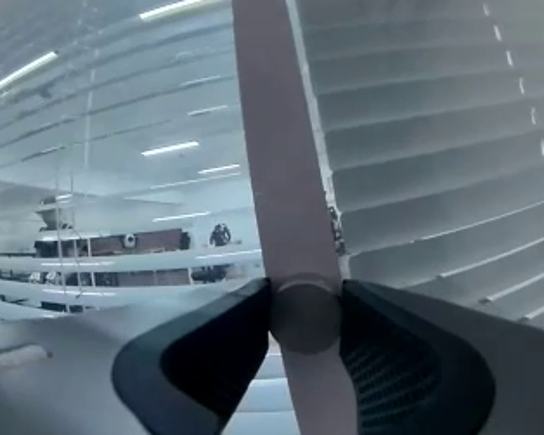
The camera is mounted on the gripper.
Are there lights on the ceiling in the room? Yes, several bright strip lights can be seen overhead.
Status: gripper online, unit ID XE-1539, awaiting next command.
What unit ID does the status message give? XE-1539
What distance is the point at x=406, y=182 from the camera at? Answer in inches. 5.8 in
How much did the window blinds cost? The photo doesn't show what the blinds cost, so I can't tell.
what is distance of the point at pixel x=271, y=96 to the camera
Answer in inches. 4.1 in
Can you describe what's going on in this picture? A dark two-fingered gripper reaches toward a flat, pinkish-brown vertical strip, with slatted blinds on both sides of it. Through the gaps on the left there is a large, pale room with glowing strip lights and some dark items in the distance.
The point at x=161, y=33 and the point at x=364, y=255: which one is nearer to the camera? the point at x=364, y=255
